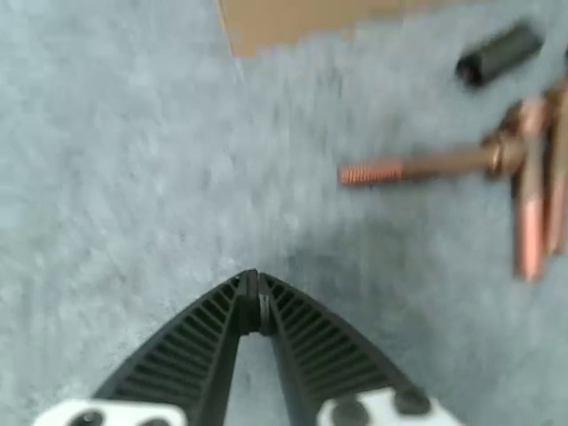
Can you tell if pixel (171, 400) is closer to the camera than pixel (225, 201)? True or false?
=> True.
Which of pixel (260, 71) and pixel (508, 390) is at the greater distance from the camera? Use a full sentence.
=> Of the pair pixel (260, 71) and pixel (508, 390), the one farther out is pixel (260, 71).
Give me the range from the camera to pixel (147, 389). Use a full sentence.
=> In this image, the depth of pixel (147, 389) is roughly 8.4 cm.
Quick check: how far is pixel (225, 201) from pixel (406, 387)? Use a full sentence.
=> The distance from pixel (225, 201) to pixel (406, 387) is 13.7 cm.
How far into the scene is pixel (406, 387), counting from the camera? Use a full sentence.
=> Pixel (406, 387) appears at a camera distance of 8.0 cm.
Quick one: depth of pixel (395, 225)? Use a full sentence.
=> Along the camera's viewing axis, pixel (395, 225) is 19.4 cm out.
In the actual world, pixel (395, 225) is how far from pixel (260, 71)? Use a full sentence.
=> Pixel (395, 225) and pixel (260, 71) are 10.8 cm apart.
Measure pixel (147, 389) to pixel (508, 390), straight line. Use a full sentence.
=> A string stretched from pixel (147, 389) to pixel (508, 390) would measure 16.4 cm.
